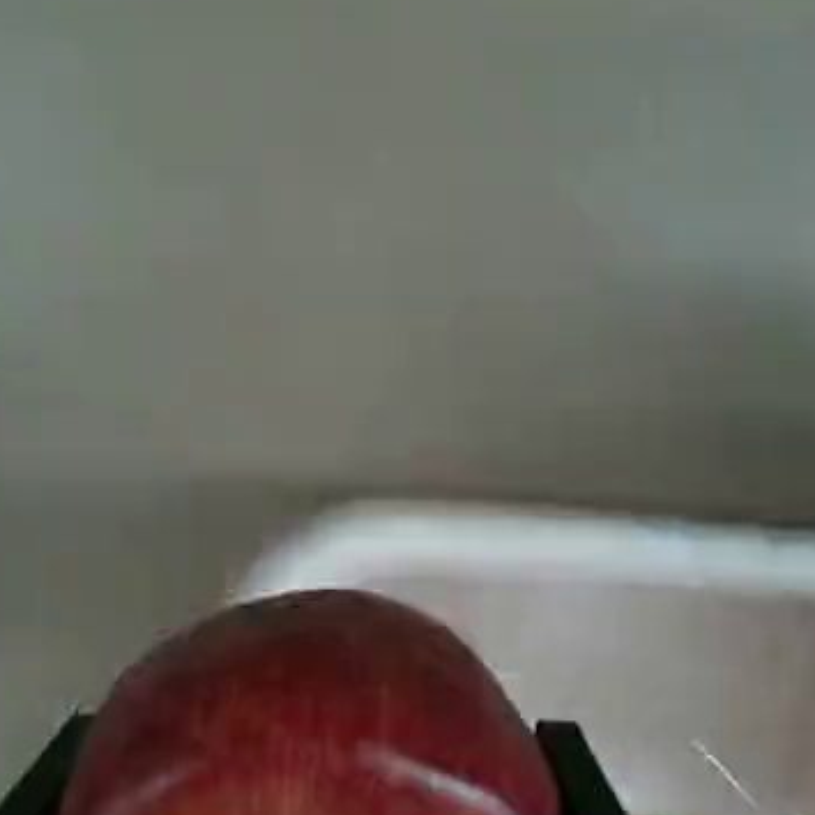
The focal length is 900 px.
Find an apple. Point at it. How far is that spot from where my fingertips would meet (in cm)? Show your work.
Where the fingertips would meet: at (329, 744), depth ≈ 15.6 cm
Apple: at (309, 809), depth ≈ 10.6 cm
Forward = object depth - fingertip depth = 10.6 - 15.6 = -5.0 cm
Right of the fingertips ≈ 0.0 cm
Down from the fingertips ≈ -0.8 cm
Straight-line distance = √(forward² + right² + down²) = √((-5.0)² + 0.0² + (-0.8)²) = 5.1 cm
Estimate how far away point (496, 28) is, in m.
0.38
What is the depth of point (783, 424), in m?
0.42
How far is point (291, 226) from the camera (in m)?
0.39
